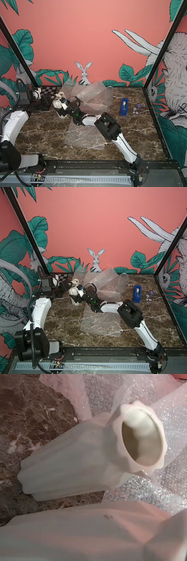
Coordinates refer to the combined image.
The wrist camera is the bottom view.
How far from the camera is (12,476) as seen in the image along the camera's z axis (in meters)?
0.302

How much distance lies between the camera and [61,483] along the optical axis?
0.780 feet

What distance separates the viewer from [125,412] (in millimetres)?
167

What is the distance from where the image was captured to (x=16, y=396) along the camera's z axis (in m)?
0.319

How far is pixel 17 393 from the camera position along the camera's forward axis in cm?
32.1

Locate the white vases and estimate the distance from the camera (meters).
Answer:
[83,457], 0.191 meters

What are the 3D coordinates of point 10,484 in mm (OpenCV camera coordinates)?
(-93, 17, 300)

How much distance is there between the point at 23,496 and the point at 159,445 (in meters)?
0.185

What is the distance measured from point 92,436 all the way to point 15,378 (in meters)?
0.191

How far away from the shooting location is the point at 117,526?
14.2cm

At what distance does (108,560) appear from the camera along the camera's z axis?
0.128 m

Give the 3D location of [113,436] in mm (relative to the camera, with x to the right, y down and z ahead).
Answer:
(14, -20, 166)

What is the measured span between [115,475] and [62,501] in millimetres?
162

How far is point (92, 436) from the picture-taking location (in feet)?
0.598

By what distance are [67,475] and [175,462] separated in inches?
12.32
